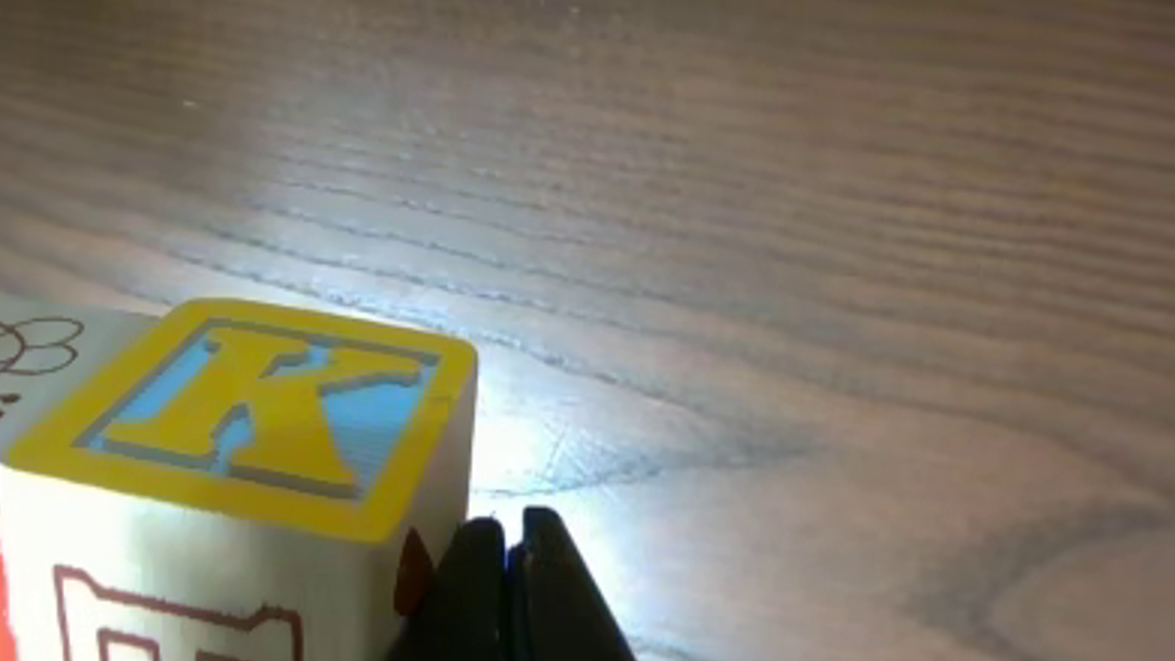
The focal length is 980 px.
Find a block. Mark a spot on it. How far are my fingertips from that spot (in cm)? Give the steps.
Where the fingertips would meet: pixel (484, 597), depth ≈ 9.5 cm
Block: pixel (232, 497), depth ≈ 7.6 cm
Ahead = object depth - fingertip depth = 7.6 - 9.5 = -1.9 cm
Right of the fingertips ≈ -2.0 cm
Down from the fingertips ≈ -1.5 cm
Distance = √(ahead² + right² + down²) = √((-1.9)² + (-2.0)² + (-1.5)²) = 3.1 cm
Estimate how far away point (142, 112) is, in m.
0.244
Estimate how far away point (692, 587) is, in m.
0.243
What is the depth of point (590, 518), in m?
0.244
